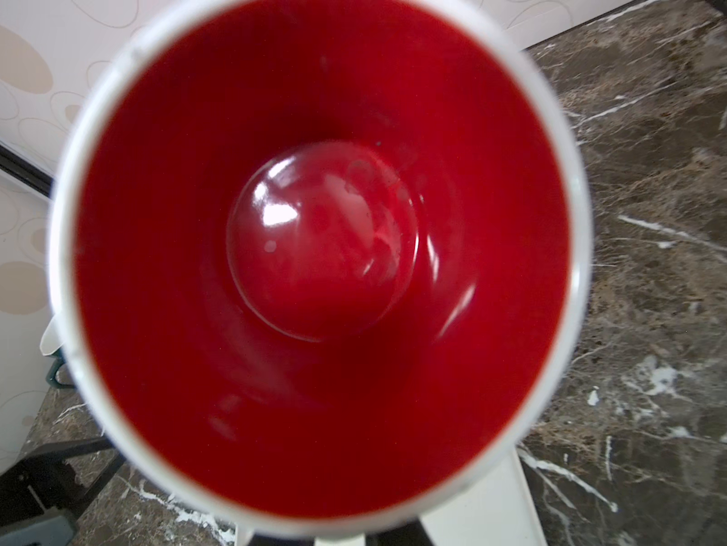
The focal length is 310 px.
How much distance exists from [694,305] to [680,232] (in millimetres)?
66

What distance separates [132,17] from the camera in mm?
433

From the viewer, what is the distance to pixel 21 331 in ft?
1.875

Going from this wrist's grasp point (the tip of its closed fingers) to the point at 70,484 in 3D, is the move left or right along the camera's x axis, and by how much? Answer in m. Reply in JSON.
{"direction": "left", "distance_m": 0.242}

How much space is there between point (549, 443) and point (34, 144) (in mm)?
973

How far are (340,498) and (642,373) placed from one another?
0.296 meters

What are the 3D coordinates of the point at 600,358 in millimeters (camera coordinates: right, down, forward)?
(194, 66, 268)

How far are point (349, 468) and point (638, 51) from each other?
1.815 ft

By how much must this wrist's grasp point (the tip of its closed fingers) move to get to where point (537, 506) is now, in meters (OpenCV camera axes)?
(0.137, 0.114, 0.145)

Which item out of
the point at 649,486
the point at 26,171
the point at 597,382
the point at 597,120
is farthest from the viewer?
the point at 26,171

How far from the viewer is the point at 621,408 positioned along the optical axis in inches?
9.81

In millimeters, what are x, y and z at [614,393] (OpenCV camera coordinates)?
(195, 88, 255)

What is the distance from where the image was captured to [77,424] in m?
0.472

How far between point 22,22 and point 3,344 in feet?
1.755

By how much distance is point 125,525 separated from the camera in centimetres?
35.7

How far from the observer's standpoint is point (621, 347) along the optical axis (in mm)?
267

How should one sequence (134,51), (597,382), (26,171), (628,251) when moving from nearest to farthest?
(134,51) → (597,382) → (628,251) → (26,171)

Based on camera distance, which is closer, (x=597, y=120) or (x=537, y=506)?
(x=537, y=506)

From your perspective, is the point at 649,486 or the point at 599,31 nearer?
the point at 649,486

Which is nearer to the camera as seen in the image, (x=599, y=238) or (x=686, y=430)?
(x=686, y=430)

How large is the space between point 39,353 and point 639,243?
39.24 inches

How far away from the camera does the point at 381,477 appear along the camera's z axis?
0.063 m

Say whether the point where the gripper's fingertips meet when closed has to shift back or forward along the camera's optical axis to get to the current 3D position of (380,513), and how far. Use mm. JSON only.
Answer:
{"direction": "back", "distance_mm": 39}

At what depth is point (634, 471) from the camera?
0.232 m

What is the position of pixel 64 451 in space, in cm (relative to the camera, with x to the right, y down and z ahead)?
(-25.1, 14.0, 23.8)

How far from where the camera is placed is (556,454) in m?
0.249

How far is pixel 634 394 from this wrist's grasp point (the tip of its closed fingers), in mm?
268
